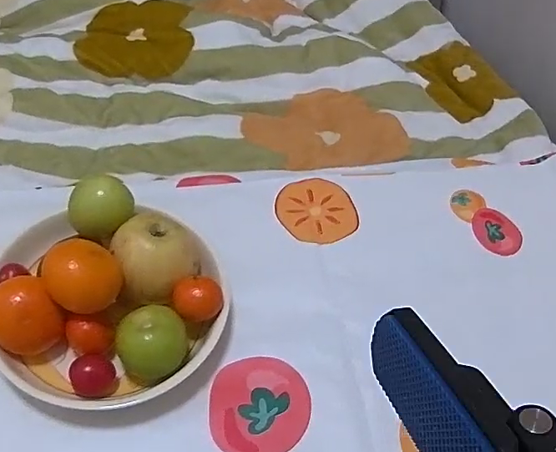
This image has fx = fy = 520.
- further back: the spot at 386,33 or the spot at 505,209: the spot at 386,33
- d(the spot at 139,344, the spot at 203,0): 102.4cm
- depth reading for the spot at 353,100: 91.1cm
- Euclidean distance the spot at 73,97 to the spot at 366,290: 68.0cm
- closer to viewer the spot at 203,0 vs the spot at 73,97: the spot at 73,97
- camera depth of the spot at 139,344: 33.5cm
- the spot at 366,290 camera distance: 44.4cm
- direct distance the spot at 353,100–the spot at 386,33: 30.9cm
